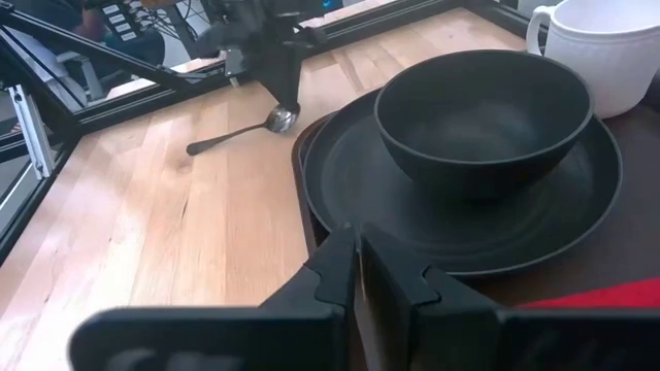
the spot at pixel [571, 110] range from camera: 23.3 cm
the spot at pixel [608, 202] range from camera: 21.8 cm
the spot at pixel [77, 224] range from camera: 40.5 cm
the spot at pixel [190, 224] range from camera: 35.5 cm
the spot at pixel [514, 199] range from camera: 26.7 cm
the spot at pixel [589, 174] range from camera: 25.3 cm
